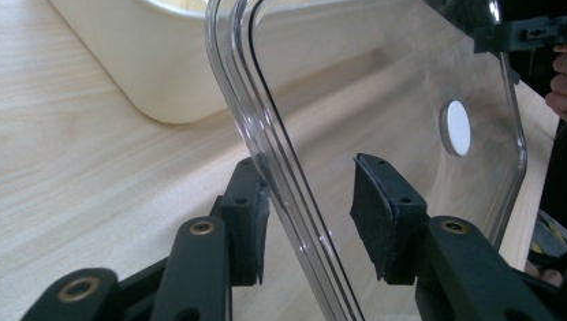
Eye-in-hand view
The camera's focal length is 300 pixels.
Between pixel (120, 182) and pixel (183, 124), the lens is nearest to pixel (120, 182).
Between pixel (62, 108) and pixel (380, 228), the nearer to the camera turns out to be pixel (380, 228).
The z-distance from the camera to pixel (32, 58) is 6.4 in.
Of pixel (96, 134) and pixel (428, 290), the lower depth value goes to pixel (428, 290).
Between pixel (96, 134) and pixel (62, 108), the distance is 0.9 in.
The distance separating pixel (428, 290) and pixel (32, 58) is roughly 8.5 in.
